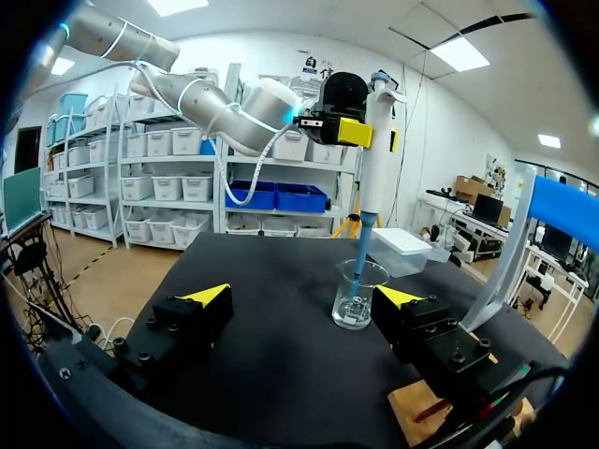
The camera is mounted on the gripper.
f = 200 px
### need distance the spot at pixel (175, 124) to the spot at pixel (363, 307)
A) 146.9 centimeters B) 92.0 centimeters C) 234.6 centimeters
C)

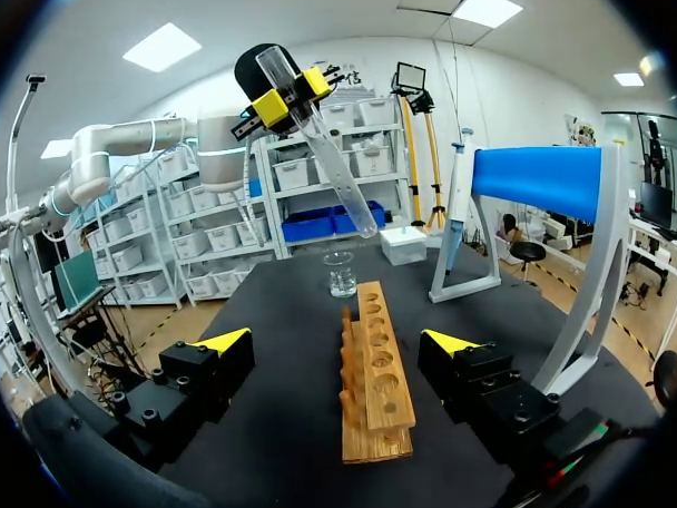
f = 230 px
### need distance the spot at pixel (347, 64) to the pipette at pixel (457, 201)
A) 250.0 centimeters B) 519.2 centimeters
A)

